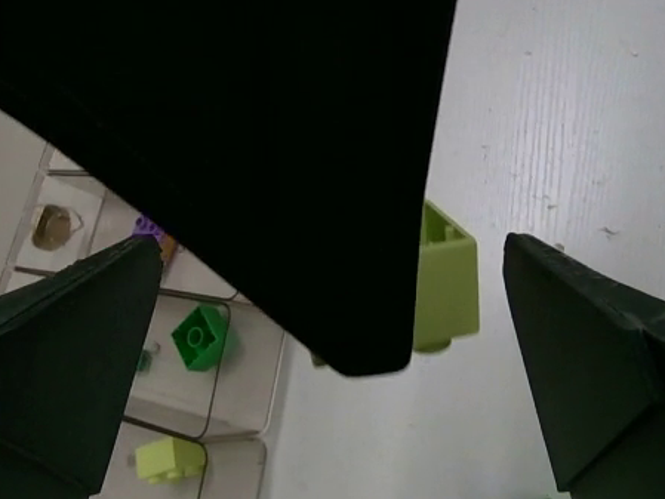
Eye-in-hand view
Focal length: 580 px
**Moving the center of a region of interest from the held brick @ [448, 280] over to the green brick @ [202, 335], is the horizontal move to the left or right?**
left

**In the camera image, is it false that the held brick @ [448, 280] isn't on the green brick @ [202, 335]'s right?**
yes

